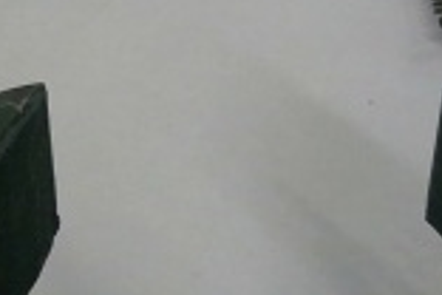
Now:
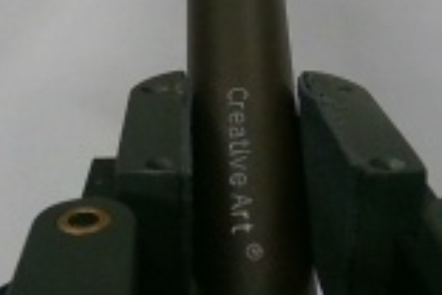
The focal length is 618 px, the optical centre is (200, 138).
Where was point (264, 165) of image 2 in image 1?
moved
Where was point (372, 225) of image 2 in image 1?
on the gripper
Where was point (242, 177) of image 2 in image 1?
moved
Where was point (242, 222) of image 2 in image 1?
moved
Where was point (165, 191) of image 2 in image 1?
on the gripper
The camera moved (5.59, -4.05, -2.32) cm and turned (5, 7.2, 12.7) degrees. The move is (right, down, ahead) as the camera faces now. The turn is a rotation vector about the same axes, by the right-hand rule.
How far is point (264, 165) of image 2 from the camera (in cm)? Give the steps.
Match in image 1: it moved, so can't triangulate
Depth ≈ 8.8 cm
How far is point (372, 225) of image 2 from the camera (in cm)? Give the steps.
Match in image 1: it moves with the camera, so can't triangulate
Depth ≈ 7.3 cm
